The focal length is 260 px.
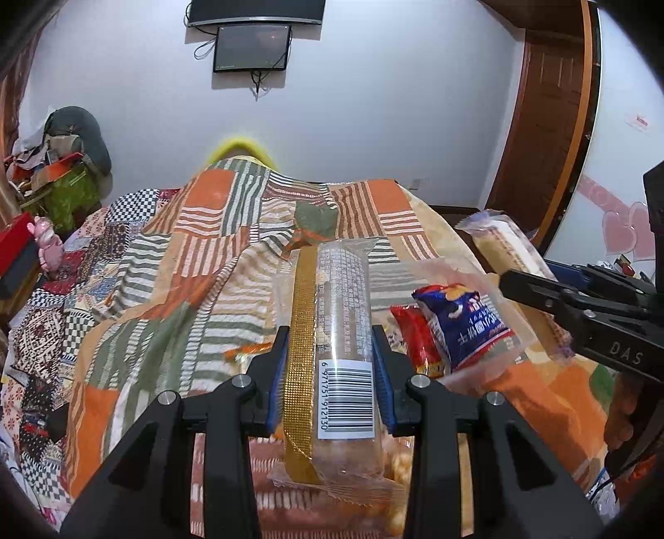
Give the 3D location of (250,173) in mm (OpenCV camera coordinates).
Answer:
(-246, -284, 705)

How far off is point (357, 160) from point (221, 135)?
87.9cm

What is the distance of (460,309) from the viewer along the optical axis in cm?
23.5

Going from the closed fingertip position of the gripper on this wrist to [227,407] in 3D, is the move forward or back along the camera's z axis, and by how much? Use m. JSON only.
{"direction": "back", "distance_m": 0.068}

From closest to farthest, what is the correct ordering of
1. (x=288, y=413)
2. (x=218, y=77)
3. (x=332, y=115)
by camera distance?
(x=288, y=413)
(x=218, y=77)
(x=332, y=115)

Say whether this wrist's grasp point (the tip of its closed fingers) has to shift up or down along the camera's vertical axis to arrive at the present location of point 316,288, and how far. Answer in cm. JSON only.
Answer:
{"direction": "up", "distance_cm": 2.5}

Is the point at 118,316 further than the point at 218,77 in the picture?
No

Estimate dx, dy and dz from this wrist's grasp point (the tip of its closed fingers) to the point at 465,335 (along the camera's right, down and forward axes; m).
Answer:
(0.133, 0.032, 0.093)

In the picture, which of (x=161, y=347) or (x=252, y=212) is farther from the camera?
(x=252, y=212)

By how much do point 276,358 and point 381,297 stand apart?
0.271 m

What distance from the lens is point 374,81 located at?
4.093ft

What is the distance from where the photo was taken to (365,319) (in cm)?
10.7

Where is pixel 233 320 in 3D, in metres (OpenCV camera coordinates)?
(-0.122, 0.065, 0.296)

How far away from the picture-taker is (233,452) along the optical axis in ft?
0.155

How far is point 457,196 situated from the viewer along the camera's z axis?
6.661 feet

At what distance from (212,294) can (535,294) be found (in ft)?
1.161

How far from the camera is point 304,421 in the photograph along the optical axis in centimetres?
7.9

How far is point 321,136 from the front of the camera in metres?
1.410

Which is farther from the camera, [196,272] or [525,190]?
[525,190]

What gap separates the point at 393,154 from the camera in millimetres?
1616

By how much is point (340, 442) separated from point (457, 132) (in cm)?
213.6

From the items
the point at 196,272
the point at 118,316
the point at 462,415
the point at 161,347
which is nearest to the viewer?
the point at 462,415

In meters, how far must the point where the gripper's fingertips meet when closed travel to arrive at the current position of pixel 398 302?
0.227

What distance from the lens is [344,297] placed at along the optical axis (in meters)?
0.112

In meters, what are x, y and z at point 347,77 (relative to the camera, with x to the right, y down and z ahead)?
(0.086, -1.124, 1.197)

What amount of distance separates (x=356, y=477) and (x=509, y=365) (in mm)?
284

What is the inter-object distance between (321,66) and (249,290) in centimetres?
140.2
